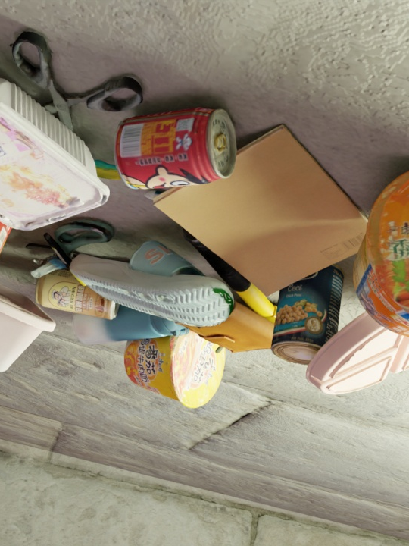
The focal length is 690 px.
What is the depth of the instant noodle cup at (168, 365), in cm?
107.7
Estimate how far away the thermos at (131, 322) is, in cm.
103.7
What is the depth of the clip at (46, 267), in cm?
94.7
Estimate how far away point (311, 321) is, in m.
0.791
